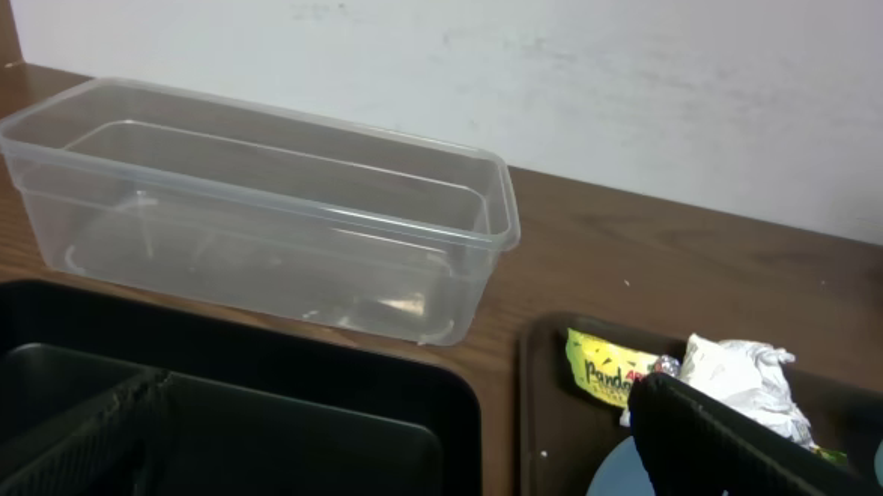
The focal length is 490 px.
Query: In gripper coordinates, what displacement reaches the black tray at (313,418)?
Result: left 5.0 centimeters, down 14.0 centimeters, forward 12.3 centimeters
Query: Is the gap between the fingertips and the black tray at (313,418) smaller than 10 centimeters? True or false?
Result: false
